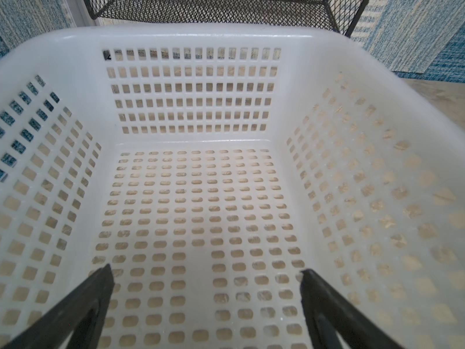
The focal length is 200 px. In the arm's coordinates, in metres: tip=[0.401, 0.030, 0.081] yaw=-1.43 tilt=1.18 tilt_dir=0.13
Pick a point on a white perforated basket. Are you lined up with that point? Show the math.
White perforated basket: pixel (209, 33)
Going straight down, the gripper lands at: (204, 304)
Offset right in the picture: about 0.004 m
Offset up in the picture: about 0.187 m
Picture right, in the arm's axes = (cos(yaw), sin(yaw)) = (cos(-1.43), sin(-1.43)) = (0.140, -0.990)
Picture up, in the arm's axes = (-sin(yaw), cos(yaw)) = (0.990, 0.140)
Move = offset right * picture right + offset up * picture up = 0.004 * (0.140, -0.990) + 0.187 * (0.990, 0.140) = (0.186, 0.022) m
New position = tip + move = (0.401, 0.030) + (0.186, 0.022) = (0.587, 0.052) m
Length of the move = sqrt(0.186^2 + 0.022^2) = 0.187 m
Lined up (within 0.02 m)? 0.187 >= 0.02, so no
